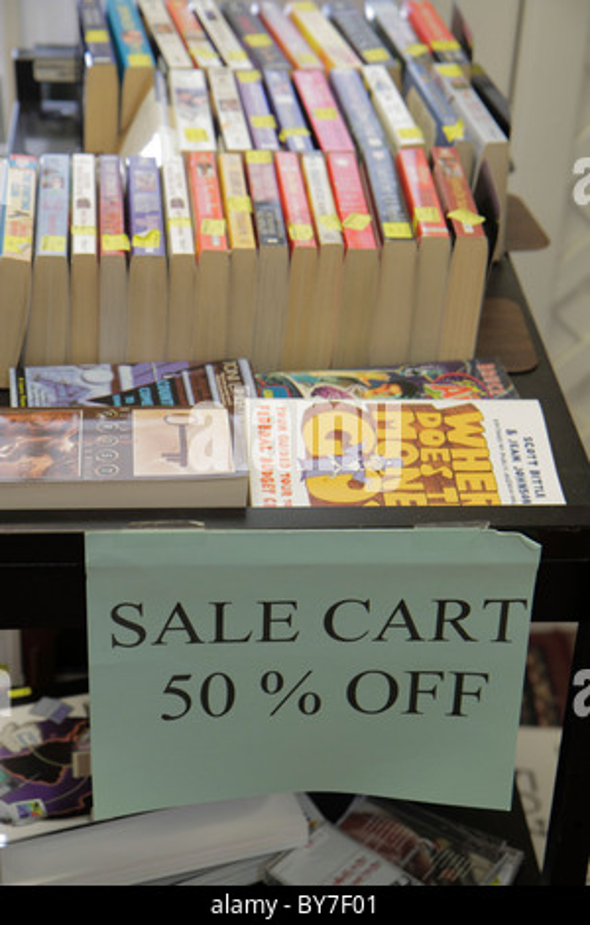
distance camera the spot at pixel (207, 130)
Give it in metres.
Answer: The spot at pixel (207, 130) sits about 1.44 m away.
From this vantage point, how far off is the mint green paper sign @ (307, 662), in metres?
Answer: 1.26 m or so.
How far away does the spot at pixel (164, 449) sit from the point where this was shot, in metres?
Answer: Roughly 1.23 m from the viewpoint.
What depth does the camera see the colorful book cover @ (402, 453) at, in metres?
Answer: I'd say 1.28 m.
